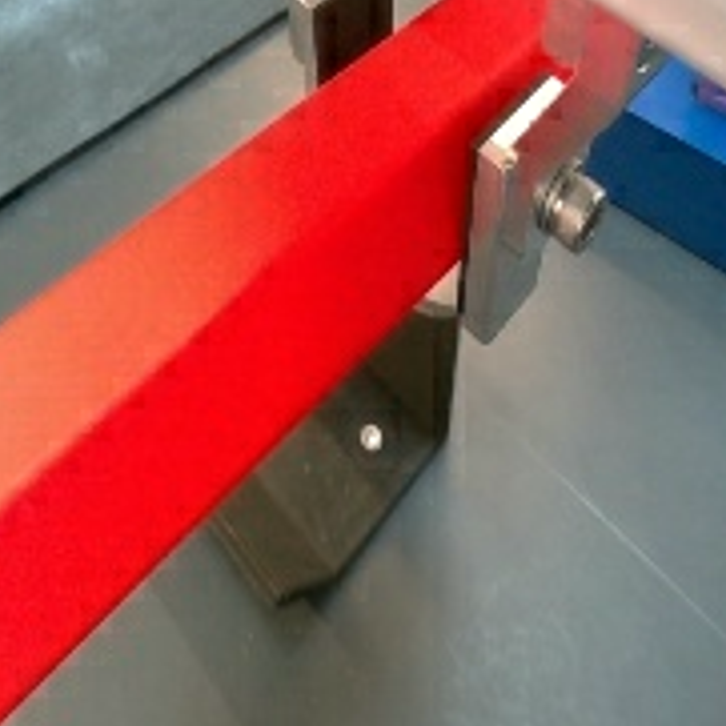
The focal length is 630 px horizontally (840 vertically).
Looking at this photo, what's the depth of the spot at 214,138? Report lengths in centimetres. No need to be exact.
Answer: I'd say 41 centimetres.
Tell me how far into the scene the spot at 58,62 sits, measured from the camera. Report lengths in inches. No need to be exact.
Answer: The depth is 16 inches.
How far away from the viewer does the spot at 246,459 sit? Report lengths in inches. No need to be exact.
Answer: That's 4 inches.
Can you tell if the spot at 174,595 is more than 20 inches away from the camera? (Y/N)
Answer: N
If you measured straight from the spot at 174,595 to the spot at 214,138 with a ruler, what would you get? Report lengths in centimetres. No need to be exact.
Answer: About 23 centimetres apart.
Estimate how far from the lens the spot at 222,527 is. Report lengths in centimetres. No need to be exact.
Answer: 25 centimetres or so.
